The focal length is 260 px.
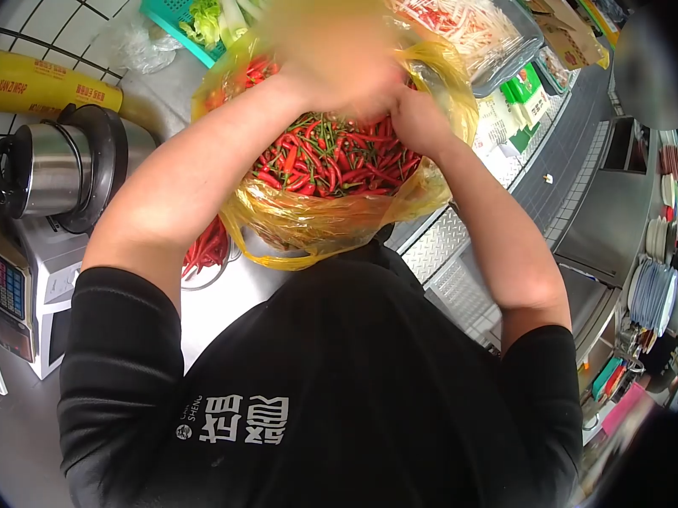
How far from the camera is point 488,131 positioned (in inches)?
28.49

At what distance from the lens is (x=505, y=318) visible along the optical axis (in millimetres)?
262

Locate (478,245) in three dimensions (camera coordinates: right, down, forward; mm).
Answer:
(174, -10, 289)

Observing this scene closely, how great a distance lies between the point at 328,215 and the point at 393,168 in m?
0.16

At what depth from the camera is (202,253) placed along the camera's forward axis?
1.270 feet

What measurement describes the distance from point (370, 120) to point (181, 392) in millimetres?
398

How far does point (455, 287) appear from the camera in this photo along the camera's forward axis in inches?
55.82

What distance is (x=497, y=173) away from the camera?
1.24 meters

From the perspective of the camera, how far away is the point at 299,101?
245mm

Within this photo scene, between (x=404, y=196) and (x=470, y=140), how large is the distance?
14.0 cm

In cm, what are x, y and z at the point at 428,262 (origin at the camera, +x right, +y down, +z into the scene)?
(47.8, 4.8, 132.5)

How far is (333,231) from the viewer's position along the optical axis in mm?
349

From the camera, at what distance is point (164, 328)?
0.15 metres

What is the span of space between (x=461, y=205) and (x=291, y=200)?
8.71 inches

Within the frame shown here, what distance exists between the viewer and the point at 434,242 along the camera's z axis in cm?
130.4

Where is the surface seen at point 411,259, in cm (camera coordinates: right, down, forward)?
(37.3, 2.9, 130.3)
